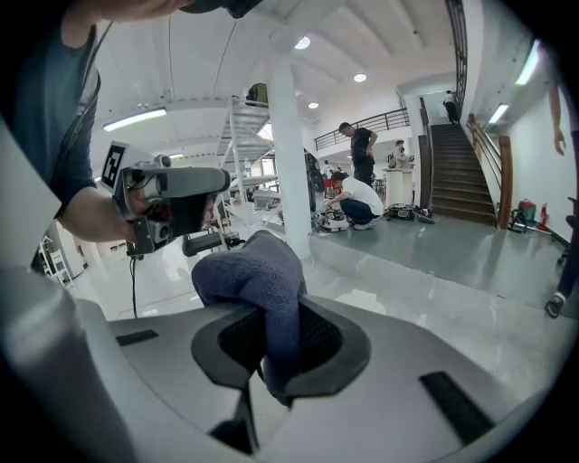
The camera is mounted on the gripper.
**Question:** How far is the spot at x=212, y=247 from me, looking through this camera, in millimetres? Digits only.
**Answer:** 1291

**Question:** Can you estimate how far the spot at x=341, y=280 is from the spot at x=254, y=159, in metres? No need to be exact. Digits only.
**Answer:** 2.24

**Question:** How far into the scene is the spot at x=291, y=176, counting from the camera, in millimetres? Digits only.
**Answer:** 1442

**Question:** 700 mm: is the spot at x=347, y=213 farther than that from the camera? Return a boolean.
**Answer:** True

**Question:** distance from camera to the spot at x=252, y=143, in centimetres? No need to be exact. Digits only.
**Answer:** 146

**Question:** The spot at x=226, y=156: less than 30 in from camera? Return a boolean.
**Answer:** False

